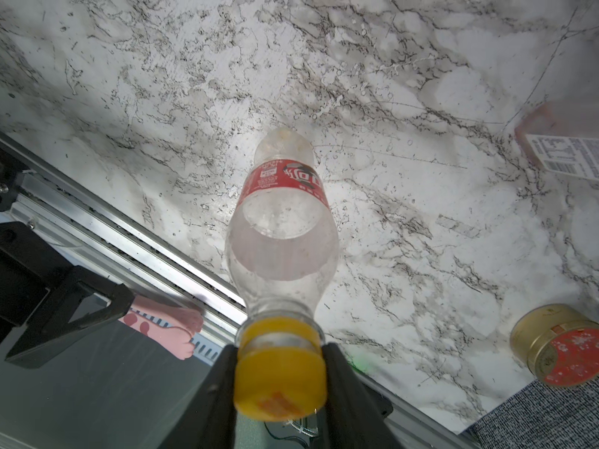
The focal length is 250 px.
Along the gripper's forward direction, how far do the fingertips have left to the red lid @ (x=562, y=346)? approximately 15.6 centimeters
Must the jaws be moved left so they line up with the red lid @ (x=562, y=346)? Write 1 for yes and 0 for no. 0
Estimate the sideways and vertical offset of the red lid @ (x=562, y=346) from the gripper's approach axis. right by 34.9 centimeters / down by 18.9 centimeters
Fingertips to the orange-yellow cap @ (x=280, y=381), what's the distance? approximately 2.7 centimeters
